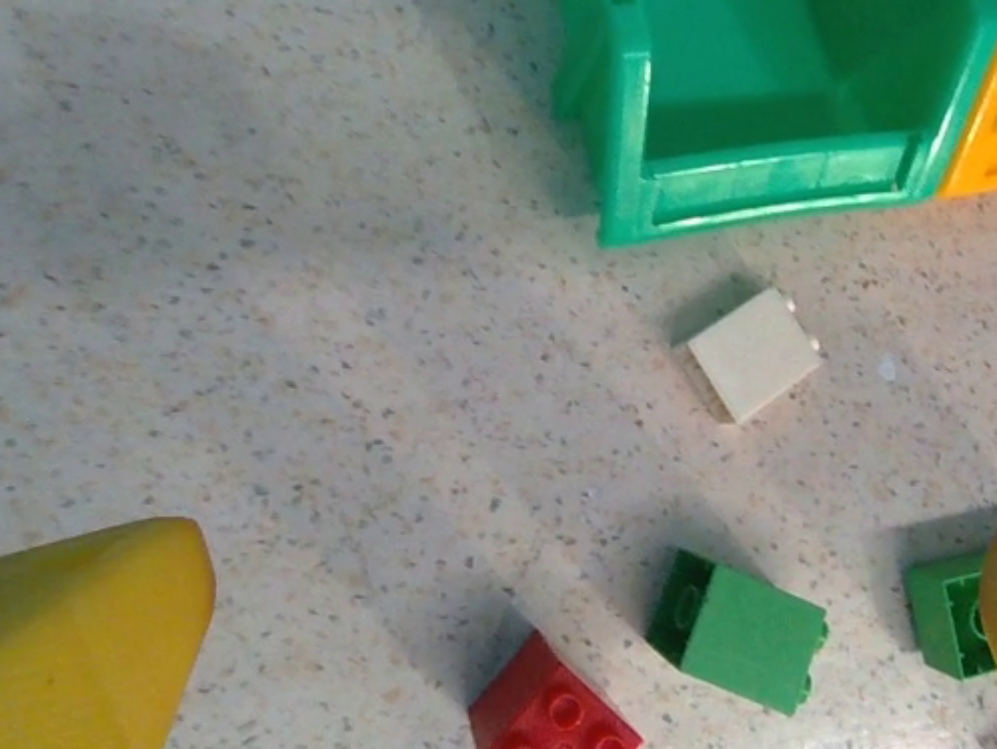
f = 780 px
Knock the red brick near (553, 727) into the cream brick near (753, 355): which way does the cream brick near (753, 355) go on camera, right or left?
right

Moving the small green brick near (737, 625) the greatest distance sideways to touch a side border, which border, left or right, would it touch?
left

If a box is put right beside the cream brick near (753, 355) on its left-hand side in the picture, is it horizontally closer to the red brick near (553, 727) than the cream brick near (753, 355) is?
yes

If this photo were cropped to just its left half, would most of the small green brick near (737, 625) survive the crop?
no

